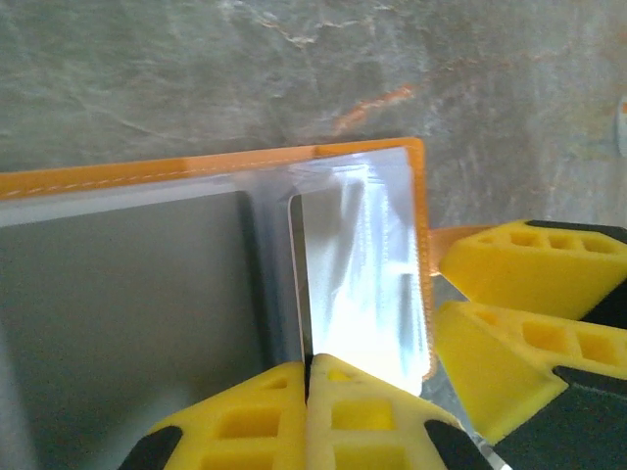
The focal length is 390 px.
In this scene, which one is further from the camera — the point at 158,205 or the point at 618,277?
the point at 618,277

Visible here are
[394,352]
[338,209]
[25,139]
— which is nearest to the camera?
[25,139]

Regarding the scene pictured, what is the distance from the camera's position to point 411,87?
0.162 meters

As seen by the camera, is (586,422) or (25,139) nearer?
(25,139)

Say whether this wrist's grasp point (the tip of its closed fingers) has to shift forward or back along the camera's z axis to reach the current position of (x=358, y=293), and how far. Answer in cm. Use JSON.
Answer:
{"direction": "forward", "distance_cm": 4.6}

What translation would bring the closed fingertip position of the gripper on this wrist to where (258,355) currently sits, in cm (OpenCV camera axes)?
(-1.6, 0.0, 1.8)

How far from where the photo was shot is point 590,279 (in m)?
0.137

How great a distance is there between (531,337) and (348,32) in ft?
0.378

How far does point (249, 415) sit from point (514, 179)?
234 mm

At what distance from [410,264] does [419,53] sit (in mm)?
91

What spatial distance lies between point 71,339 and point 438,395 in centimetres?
16.5

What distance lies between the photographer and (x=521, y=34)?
0.243m

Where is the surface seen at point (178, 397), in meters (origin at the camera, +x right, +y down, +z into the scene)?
(-0.033, 0.040, 0.096)

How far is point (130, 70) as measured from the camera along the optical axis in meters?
0.086

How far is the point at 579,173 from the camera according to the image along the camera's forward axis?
1.148ft

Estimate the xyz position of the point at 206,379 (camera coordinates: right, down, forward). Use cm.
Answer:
(-2.7, 3.8, 10.1)

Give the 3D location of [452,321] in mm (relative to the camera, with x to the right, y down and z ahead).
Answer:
(44, 26, 118)

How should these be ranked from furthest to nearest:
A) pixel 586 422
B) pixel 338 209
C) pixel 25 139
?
1. pixel 338 209
2. pixel 586 422
3. pixel 25 139

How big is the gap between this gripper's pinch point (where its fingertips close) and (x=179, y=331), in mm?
35

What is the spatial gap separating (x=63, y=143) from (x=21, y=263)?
2.5cm

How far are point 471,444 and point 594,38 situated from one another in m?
0.453

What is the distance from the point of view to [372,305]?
0.476 feet

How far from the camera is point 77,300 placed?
0.266ft

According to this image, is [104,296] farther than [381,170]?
No

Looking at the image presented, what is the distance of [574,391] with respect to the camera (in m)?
0.091

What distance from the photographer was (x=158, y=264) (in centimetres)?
9.2

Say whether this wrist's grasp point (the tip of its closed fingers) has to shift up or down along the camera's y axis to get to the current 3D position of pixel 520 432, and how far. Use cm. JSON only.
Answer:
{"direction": "down", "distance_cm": 1.8}
